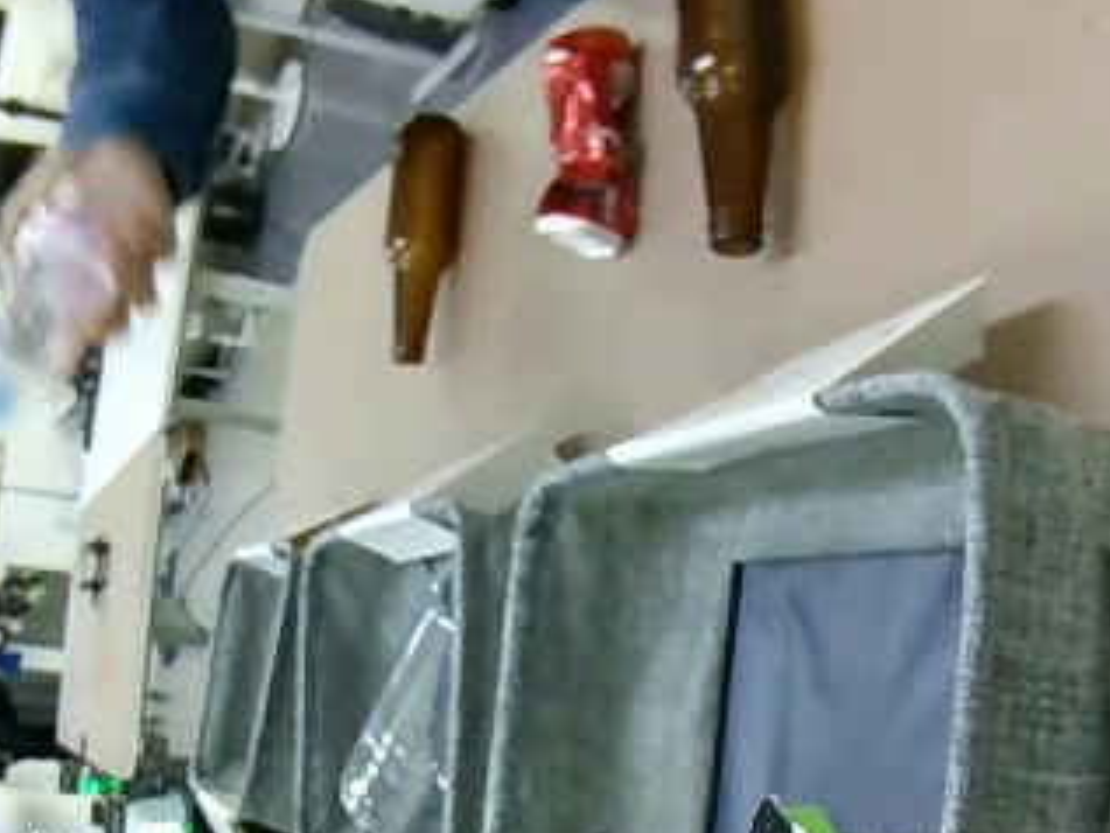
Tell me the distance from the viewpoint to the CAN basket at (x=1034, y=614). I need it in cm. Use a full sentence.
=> The camera is separated from the CAN basket at (x=1034, y=614) by 29.7 centimetres.
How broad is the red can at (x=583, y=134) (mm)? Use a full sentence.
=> The width of the red can at (x=583, y=134) is 50 millimetres.
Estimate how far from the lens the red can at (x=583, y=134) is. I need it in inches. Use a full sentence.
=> Measured from the camera, the red can at (x=583, y=134) is 27.1 inches away.
